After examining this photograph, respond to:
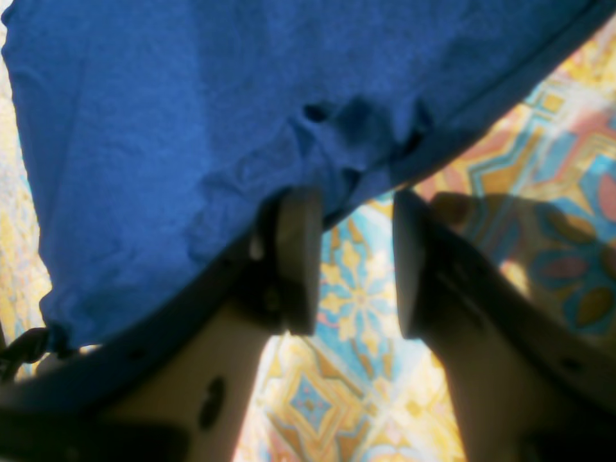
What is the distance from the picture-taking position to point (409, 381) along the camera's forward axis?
183mm

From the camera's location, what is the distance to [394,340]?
0.610ft

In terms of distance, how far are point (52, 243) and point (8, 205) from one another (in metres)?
0.210

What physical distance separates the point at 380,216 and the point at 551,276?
8.3cm

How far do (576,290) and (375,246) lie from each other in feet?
0.306

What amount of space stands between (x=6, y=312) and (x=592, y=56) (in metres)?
0.933

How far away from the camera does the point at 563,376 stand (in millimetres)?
47

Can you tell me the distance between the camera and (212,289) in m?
0.078

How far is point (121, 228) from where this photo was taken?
365 mm

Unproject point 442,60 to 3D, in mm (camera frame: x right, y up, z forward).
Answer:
(59, 75, 148)

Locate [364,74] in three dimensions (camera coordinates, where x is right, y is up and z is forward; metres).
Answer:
(0.029, 0.080, 0.176)

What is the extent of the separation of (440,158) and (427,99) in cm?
2.7

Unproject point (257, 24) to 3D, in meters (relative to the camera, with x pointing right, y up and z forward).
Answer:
(-0.030, 0.126, 0.219)

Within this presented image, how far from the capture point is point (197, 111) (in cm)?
26.7

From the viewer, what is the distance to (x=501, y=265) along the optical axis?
0.477 feet

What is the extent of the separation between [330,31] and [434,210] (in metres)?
0.110

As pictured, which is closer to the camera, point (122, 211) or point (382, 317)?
point (382, 317)

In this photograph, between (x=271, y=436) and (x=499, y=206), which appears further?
(x=271, y=436)

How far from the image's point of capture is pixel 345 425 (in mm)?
215

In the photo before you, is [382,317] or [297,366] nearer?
[382,317]

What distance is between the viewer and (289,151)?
0.214 metres

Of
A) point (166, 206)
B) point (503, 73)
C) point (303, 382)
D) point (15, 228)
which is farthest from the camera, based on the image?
point (15, 228)

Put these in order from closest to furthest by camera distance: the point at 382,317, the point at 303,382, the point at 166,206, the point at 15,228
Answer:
the point at 382,317 < the point at 303,382 < the point at 166,206 < the point at 15,228
